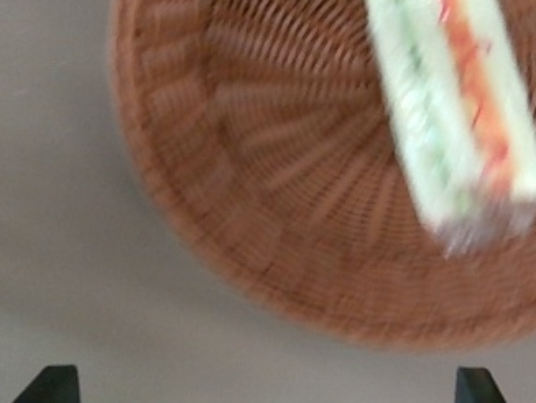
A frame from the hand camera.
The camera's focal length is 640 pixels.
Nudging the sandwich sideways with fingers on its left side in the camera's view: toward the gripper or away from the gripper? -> away from the gripper
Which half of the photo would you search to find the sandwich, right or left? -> right
